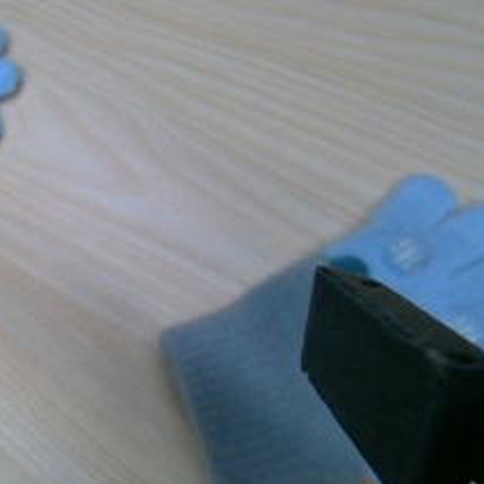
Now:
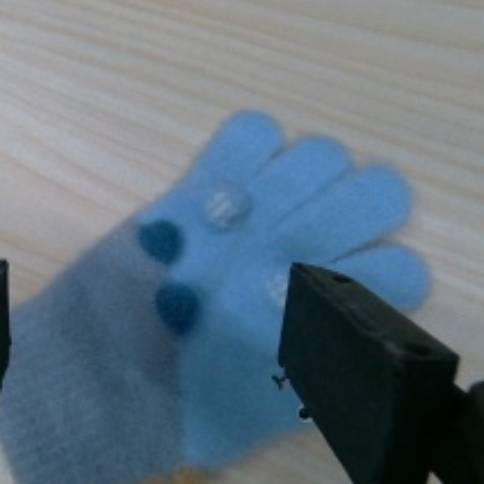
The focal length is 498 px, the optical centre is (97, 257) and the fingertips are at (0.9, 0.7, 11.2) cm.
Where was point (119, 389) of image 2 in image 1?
[306, 399]
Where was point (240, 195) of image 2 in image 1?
[422, 244]
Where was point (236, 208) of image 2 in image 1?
[420, 255]
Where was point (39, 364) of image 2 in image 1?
[239, 366]
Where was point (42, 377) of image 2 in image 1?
[241, 378]
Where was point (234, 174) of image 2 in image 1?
[412, 226]
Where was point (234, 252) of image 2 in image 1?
[416, 292]
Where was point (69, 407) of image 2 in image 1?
[265, 408]
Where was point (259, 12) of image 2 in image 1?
[431, 94]
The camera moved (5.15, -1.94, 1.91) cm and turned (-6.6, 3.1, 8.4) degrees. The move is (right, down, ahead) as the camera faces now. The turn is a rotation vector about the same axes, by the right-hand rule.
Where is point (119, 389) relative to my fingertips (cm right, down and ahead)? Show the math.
In image 1: (306, 399)
Lens distortion: small
Without the rotation = (306, 399) rotated by (6.6, -3.1, -8.4) degrees = (284, 308)
Parallax in x = 284 − 119 = 165 px
Pixels from centre = 284 − 97 = 187 px
Depth = (focal length × move right − pixels from centre × move ahead) / parallax = (498 × 5.15 − 187 × 1.91) / 165 = (2564.7 − 357.17) / 165 = 2207.53 / 165 = 13.4 cm
Right of the camera = (x − centre x) × depth / focal length = (119 − 97) × 13.4 / 498 = 0.6 cm
Down from the camera = (y − centre y) × depth / focal length = (389 − 257) × 13.4 / 498 = 3.6 cm
Offset = (right, down, depth) − fingertips = (0.6, 3.6, 13.4) − (0.9, 0.7, 11.2) = (-0.3, 2.9, 2.2) cm
Between the fingers? no
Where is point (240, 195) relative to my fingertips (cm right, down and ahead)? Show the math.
In image 1: (422, 244)
Lens distortion: small
Without the rotation = (422, 244) rotated by (6.6, -3.1, -8.4) degrees = (380, 143)
Parallax in x = 380 − 240 = 140 px
Pixels from centre = 380 − 97 = 283 px
Depth = (focal length × move right − pixels from centre × move ahead) / parallax = (498 × 5.15 − 283 × 1.91) / 140 = (2564.7 − 540.53) / 140 = 2024.17 / 140 = 14.5 cm
Right of the camera = (x − centre x) × depth / focal length = (240 − 97) × 14.5 / 498 = 4.2 cm
Down from the camera = (y − centre y) × depth / focal length = (195 − 257) × 14.5 / 498 = -1.8 cm
Offset = (right, down, depth) − fingertips = (4.2, -1.8, 14.5) − (0.9, 0.7, 11.2) = (3.3, -2.5, 3.3) cm
Between the fingers? no
